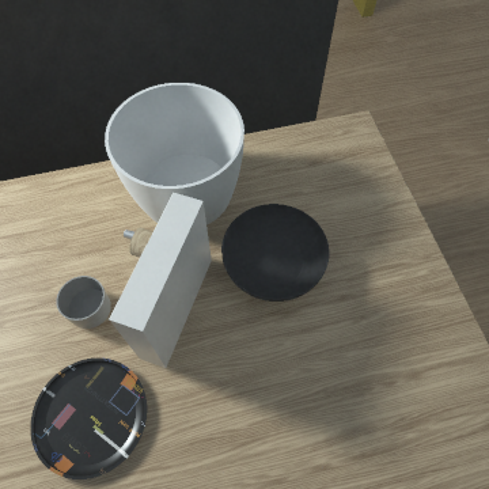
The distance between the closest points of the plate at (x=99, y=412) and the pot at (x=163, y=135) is 21 cm.
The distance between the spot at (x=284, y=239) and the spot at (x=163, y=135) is 26 cm.
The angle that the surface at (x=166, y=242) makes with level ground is 0°.
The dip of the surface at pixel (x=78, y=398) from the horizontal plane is 0°.
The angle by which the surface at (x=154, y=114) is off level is 84°.
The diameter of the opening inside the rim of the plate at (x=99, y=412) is 14 cm.
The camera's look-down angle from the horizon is 62°.
